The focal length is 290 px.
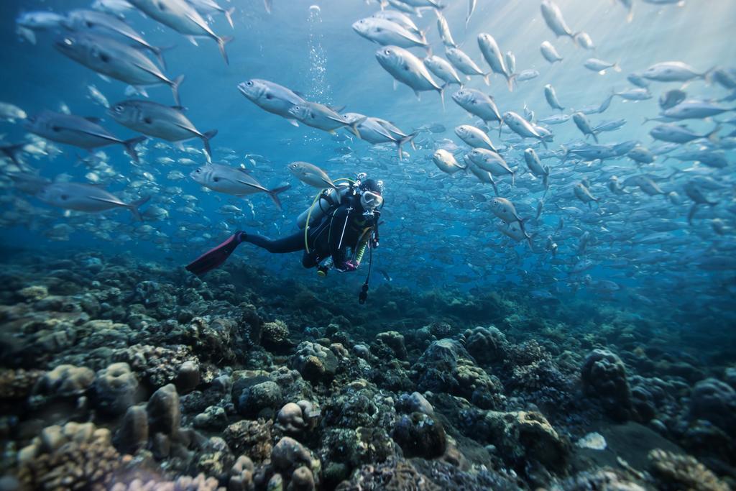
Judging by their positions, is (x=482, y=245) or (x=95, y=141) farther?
(x=482, y=245)

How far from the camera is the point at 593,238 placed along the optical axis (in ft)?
53.8

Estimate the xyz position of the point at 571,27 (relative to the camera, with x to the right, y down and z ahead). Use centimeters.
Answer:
(1422, -1525, 2002)

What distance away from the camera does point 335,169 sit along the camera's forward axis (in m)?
42.2

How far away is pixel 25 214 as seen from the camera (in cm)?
1438

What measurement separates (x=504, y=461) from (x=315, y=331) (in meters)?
4.50

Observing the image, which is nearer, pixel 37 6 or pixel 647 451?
pixel 647 451

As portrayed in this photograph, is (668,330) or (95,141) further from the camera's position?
(668,330)

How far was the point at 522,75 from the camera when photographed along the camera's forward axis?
10898 mm

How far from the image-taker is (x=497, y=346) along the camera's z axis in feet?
18.4

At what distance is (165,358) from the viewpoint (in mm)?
3086

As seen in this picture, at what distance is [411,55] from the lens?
16.9 feet

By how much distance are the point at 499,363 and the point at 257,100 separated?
250 inches

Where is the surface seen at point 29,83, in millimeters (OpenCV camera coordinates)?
(-30052, -14371, 25406)

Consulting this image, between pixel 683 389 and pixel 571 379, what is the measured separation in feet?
7.19

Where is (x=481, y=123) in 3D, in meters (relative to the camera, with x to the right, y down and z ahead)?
(5.15, -5.52, 12.92)

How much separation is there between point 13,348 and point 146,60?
3.80 m

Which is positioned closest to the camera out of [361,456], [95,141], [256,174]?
[361,456]

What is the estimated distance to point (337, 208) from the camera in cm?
530

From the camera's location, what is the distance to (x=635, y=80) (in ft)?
35.1

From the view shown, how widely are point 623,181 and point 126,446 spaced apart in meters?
16.2

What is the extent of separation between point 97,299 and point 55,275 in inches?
137

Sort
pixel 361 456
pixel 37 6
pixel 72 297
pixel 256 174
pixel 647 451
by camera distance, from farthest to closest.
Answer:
pixel 256 174 > pixel 37 6 > pixel 72 297 > pixel 647 451 > pixel 361 456
